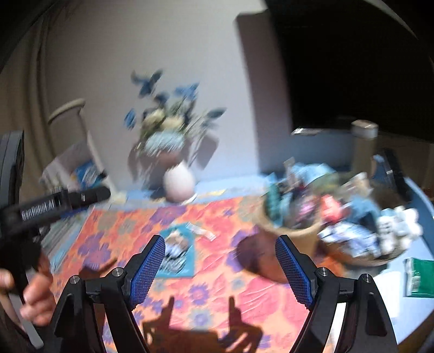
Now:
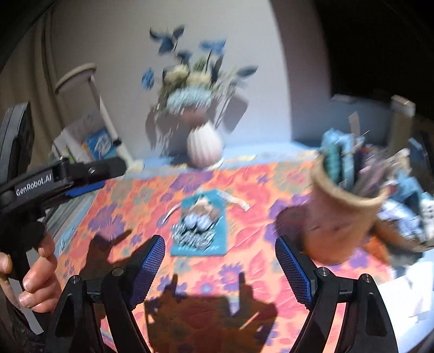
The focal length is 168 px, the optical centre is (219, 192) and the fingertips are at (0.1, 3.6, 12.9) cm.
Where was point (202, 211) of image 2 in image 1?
[174, 242]
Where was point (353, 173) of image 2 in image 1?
[288, 209]
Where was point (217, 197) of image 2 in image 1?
[187, 230]
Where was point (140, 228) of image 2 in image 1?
[125, 255]
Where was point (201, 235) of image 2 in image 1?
[174, 261]
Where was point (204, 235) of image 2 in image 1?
[176, 261]
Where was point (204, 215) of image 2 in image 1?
[176, 245]
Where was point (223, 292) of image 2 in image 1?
[192, 306]
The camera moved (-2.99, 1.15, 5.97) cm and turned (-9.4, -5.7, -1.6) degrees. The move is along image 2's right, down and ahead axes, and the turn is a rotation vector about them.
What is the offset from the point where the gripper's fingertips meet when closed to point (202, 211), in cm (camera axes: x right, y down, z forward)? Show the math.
Match in image 1: (174, 242)
Lens distortion: too large to triangulate
Estimated depth: about 26.5 cm
Right of the camera = (x - centre x) * depth / focal length = (202 - 219) * 26.5 / 168 = -2.7 cm
Down from the camera = (y - centre y) * depth / focal length = (211 - 192) * 26.5 / 168 = 3.0 cm
From the fingertips = (right, down, depth) - fingertips = (-2.7, 3.0, 26.5) - (0.1, 3.6, 12.9) = (-2.8, -0.6, 13.6) cm
Between the fingers? no
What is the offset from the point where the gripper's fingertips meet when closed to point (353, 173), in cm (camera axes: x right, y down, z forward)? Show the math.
Match in image 1: (288, 209)
Lens distortion: too large to triangulate
Estimated depth: about 13.1 cm
Right of the camera: about 13.9 cm
Down from the camera: about -2.0 cm
From the fingertips = (right, down, depth) - fingertips = (13.9, -2.0, 13.1) - (0.1, 3.6, 12.9) = (13.8, -5.6, 0.2) cm
Between the fingers? no
